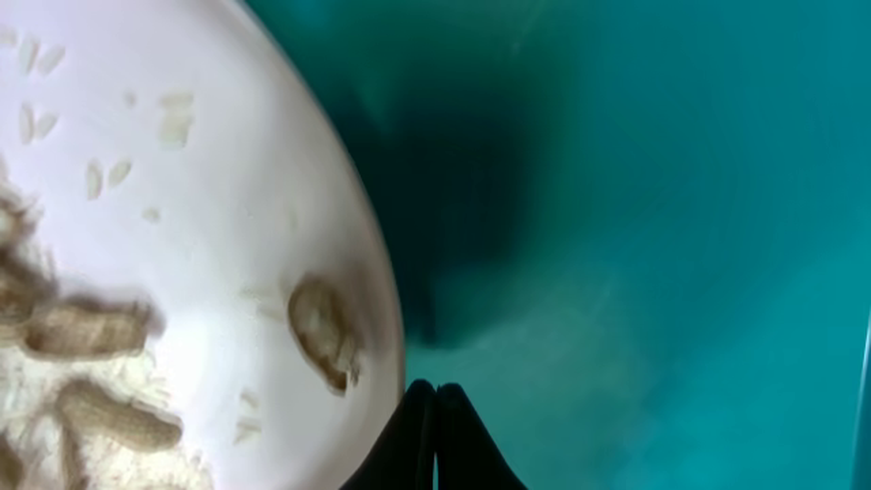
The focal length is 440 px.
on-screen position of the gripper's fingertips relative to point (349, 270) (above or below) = below
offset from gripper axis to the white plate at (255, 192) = 36 mm to the left; 43 mm up
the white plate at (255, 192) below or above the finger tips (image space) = above
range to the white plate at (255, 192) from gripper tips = 58 mm
